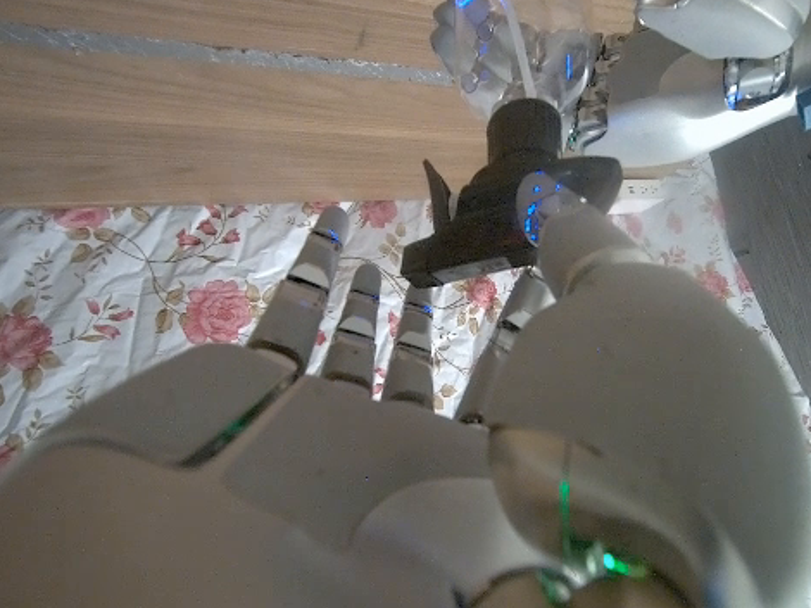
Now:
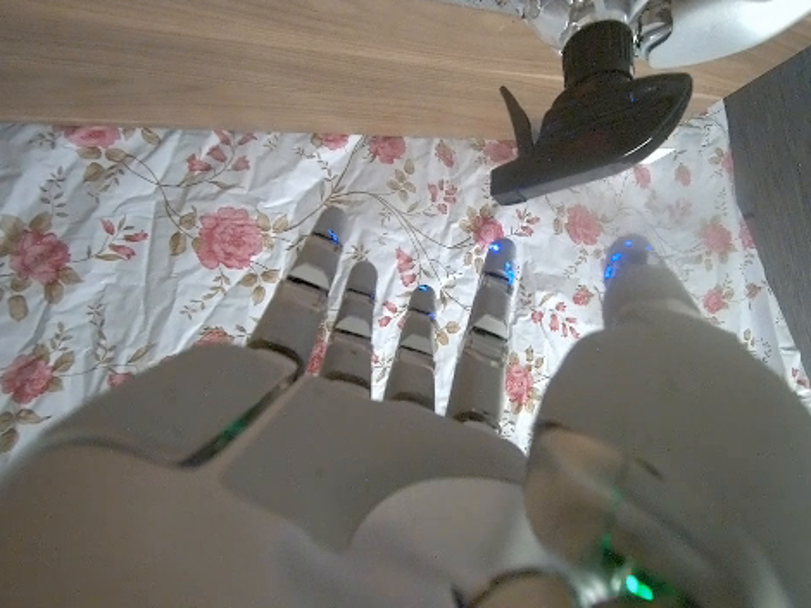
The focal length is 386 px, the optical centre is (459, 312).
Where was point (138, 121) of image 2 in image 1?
[129, 201]
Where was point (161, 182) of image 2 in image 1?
[149, 258]
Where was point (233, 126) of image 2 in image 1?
[225, 200]
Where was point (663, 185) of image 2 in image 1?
[656, 233]
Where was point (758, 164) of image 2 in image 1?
[747, 203]
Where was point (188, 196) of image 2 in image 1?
[177, 271]
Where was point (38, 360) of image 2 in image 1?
[11, 451]
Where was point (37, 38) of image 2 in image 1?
[26, 135]
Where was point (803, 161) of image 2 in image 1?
[791, 199]
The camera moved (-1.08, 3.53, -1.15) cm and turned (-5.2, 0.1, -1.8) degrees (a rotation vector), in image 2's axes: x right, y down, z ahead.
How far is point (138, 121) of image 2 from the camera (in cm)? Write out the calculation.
Same point in image 1: (129, 201)
Lens distortion: small, but non-square pixels can throw off triangulation
Depth ≈ 48.0 cm
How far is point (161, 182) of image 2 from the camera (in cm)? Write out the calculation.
Same point in image 1: (149, 258)
Lens distortion: small, but non-square pixels can throw off triangulation
Depth ≈ 50.0 cm
